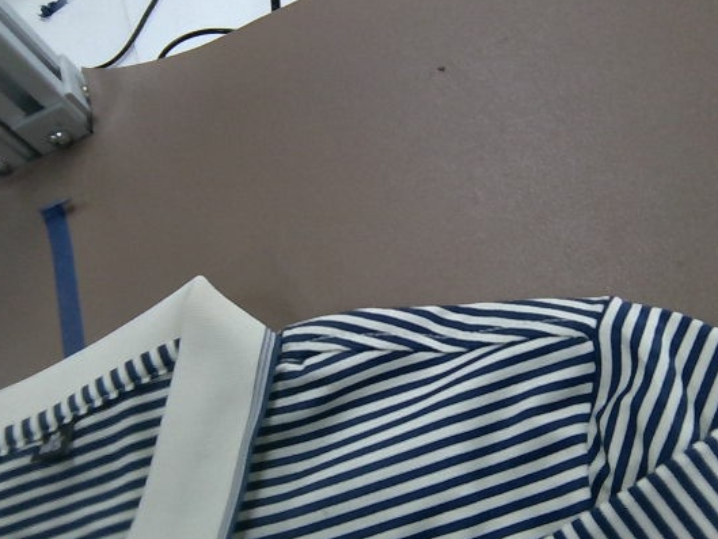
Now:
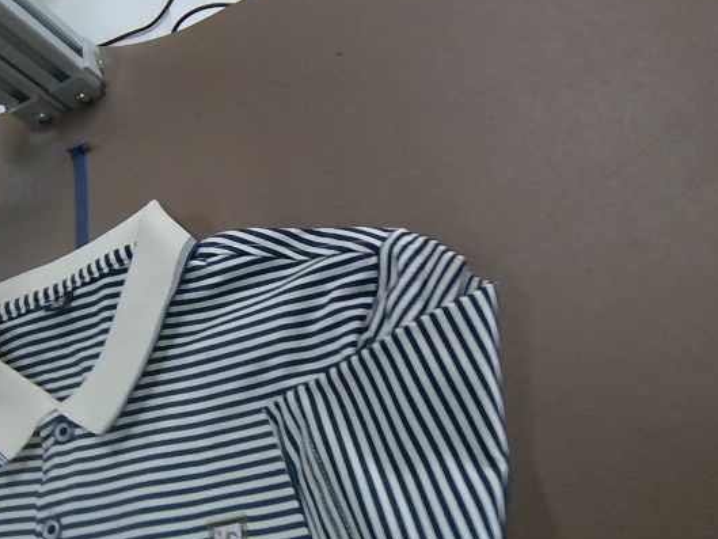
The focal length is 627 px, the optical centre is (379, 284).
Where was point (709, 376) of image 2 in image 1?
out of view
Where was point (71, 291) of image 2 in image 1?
[70, 423]
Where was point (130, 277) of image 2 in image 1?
[178, 395]
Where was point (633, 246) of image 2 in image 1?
out of view
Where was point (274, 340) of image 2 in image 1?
[440, 483]
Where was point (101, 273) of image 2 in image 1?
[121, 392]
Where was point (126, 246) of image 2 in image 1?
[161, 347]
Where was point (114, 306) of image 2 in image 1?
[149, 442]
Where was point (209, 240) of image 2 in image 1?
[299, 332]
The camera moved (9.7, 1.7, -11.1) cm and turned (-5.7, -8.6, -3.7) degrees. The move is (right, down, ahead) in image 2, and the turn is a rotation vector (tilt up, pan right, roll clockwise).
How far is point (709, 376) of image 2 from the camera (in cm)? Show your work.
In image 1: out of view, so can't triangulate
Depth by eye ≈ 24.4 cm
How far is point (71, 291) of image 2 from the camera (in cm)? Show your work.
In image 1: (70, 423)
Lens distortion: small
Corrected for the turn = (70, 423) rotated by (5.7, 8.6, 3.7) degrees = (178, 337)
Disparity in x = 178 - 71 = 107 px
Pixels from centre = 178 - 379 = -201 px
Depth = (focal length × move right - pixels from centre × move ahead) / disparity = (627 × 9.7 - (-201) × (-11.1)) / 107 = (6081.9 - 2231.1) / 107 = 3850.8 / 107 = 36.0 cm
